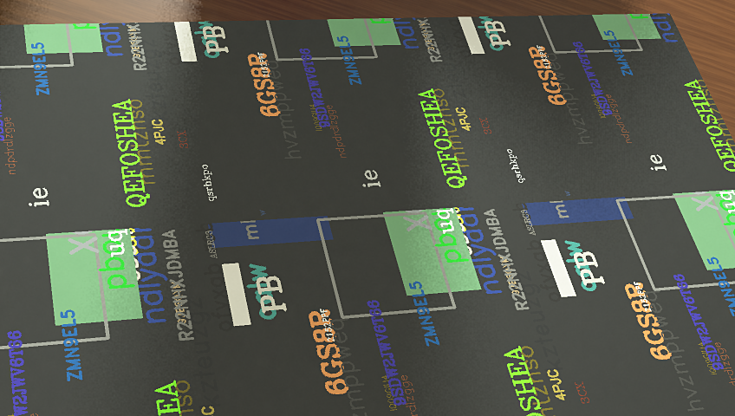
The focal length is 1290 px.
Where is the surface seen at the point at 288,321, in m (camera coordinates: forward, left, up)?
(0.338, 0.021, -0.030)

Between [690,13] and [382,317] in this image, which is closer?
[382,317]

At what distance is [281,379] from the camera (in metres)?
0.327

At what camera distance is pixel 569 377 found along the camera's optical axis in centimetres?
34.6

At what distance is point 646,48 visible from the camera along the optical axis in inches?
17.03

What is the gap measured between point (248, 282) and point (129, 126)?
6.1cm

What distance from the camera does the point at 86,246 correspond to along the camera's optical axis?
34.0 cm

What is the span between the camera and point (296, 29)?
0.405m

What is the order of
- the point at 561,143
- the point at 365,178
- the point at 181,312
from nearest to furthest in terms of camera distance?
the point at 181,312, the point at 365,178, the point at 561,143

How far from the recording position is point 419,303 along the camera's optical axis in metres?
0.350

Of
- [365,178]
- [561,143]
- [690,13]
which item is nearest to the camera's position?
[365,178]

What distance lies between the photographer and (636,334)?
359 millimetres

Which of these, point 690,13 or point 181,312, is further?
point 690,13

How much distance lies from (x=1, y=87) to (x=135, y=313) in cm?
8.4

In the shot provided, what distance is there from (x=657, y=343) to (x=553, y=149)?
0.071m

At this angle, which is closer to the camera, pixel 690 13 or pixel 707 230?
pixel 707 230

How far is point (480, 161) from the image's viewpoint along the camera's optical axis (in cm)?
38.6

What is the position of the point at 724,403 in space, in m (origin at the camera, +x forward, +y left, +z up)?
(0.351, -0.097, -0.053)

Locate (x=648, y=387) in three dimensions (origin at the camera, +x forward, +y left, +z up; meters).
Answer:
(0.349, -0.076, -0.049)

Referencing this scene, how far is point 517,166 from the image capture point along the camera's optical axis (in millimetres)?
388

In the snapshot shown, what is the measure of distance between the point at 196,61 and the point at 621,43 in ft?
0.471

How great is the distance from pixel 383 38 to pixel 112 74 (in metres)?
0.087

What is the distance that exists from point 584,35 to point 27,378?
8.59 inches
